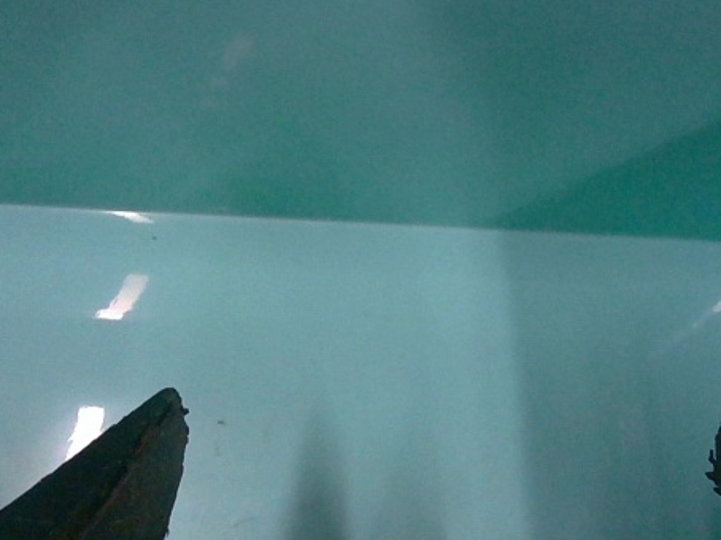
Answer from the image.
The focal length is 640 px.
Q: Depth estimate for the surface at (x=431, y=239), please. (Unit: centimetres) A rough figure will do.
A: 17 centimetres.
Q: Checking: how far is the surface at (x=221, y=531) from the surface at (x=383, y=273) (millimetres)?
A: 70 millimetres.
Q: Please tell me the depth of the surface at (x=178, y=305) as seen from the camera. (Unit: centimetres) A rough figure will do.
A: 16 centimetres.
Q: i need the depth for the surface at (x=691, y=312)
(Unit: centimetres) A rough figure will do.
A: 16 centimetres.
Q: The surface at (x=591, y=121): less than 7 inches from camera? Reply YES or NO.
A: YES.
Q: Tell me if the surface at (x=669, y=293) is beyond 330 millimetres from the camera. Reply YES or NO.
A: NO.
